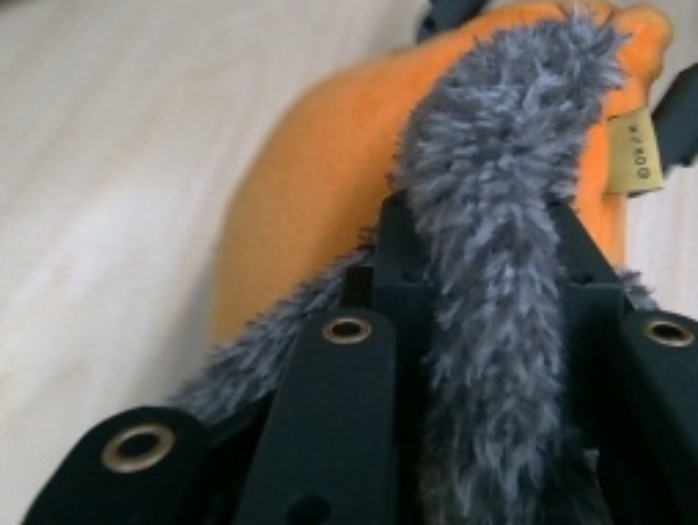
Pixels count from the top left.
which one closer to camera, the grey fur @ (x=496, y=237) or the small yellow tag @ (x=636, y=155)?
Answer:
grey fur
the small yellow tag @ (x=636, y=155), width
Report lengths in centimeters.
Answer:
1.0
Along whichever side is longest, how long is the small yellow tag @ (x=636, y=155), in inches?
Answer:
0.7
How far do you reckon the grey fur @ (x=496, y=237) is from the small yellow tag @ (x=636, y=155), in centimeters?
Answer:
6.3
